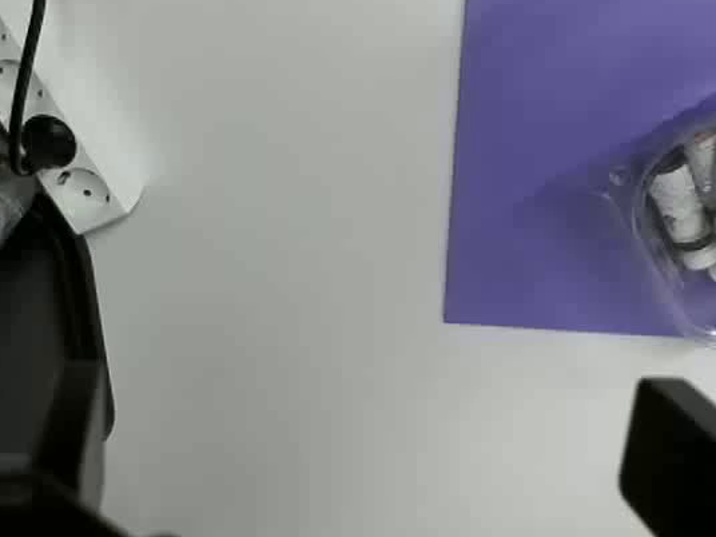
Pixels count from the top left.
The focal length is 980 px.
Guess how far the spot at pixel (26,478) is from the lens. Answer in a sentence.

I'd say 0.112 m.

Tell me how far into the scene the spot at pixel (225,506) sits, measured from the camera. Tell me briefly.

About 0.852 m.

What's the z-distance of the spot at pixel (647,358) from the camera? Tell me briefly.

0.728 m, roughly.

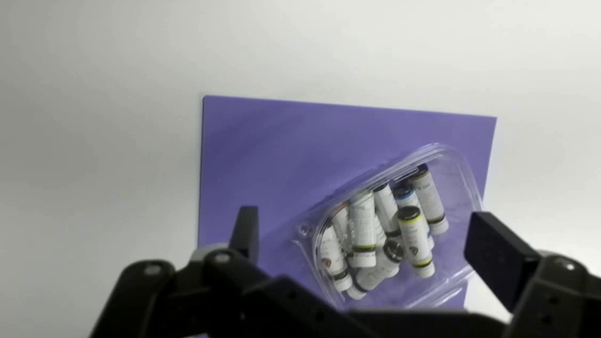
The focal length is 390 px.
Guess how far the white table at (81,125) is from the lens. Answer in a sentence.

I'd say 0.337 m.

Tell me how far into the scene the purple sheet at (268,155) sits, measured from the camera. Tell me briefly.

About 0.387 m.

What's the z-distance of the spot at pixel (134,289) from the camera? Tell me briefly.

0.098 m, roughly.

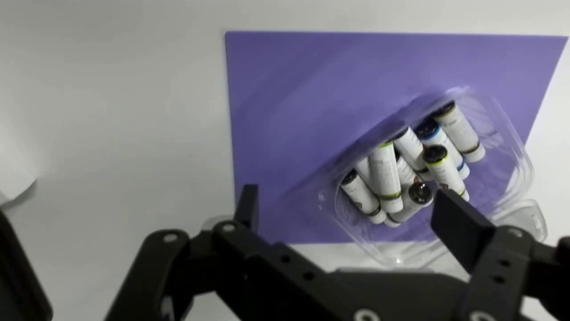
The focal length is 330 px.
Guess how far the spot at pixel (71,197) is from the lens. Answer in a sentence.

I'd say 0.371 m.

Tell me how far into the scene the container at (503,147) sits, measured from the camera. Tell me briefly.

About 0.368 m.

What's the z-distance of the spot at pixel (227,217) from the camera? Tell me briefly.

0.397 m, roughly.

